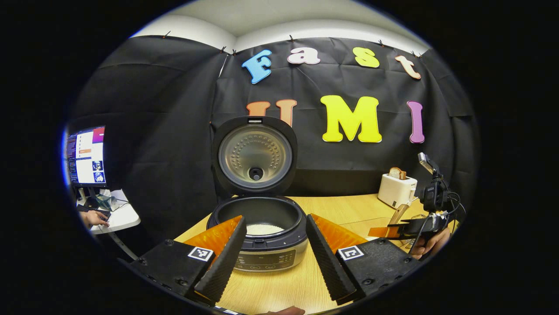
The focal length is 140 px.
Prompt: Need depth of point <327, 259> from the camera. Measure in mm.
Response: Its depth is about 63 millimeters.

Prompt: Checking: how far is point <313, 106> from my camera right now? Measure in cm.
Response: Somewhere near 69.1 centimeters.

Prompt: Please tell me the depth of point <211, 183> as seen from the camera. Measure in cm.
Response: The camera is 84.1 centimeters from point <211, 183>.

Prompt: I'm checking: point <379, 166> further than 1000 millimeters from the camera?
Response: No

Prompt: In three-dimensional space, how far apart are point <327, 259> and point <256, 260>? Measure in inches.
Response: It's about 6.4 inches.

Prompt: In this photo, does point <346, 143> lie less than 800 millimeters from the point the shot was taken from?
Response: Yes

